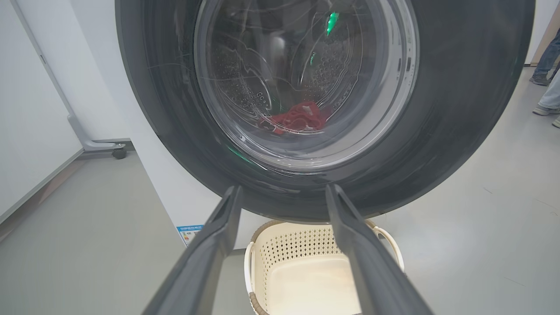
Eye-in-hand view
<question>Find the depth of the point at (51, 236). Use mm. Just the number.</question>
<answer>560</answer>
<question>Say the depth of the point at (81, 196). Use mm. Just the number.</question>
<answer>681</answer>
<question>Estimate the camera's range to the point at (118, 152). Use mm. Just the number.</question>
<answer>848</answer>
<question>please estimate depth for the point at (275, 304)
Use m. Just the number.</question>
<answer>0.405</answer>
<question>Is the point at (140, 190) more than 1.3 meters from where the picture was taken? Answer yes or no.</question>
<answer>no</answer>
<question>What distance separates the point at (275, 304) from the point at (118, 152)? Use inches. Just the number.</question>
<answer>32.6</answer>
